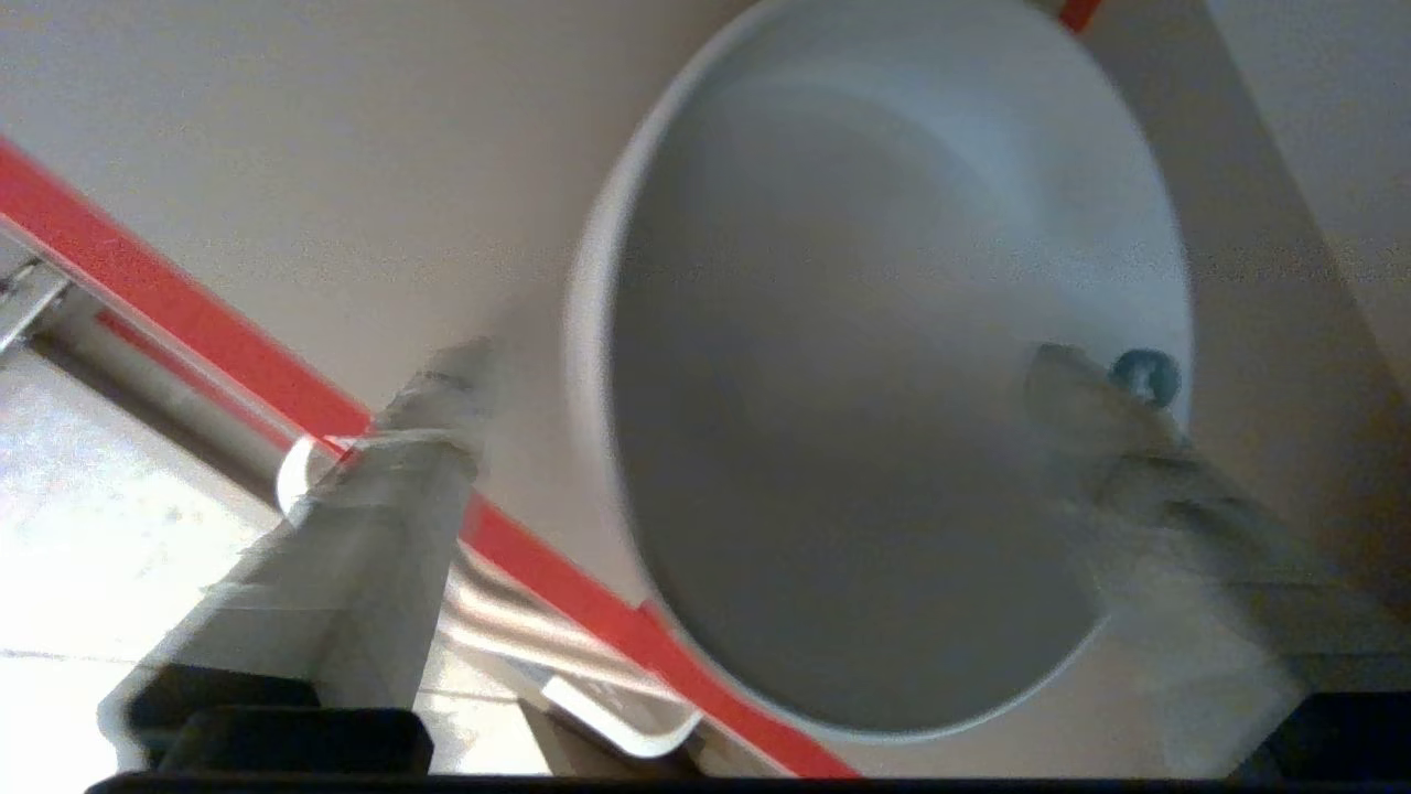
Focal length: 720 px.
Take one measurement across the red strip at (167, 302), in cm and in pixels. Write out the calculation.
Real span ≈ 1.1 cm
Opposite edges: (149, 328), (187, 277)
Apparent span = sqrt((187 - 149)^2 + (328 - 277)^2) = 64 px
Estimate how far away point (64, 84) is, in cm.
10.6
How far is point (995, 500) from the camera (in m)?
0.139
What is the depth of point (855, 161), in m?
0.138
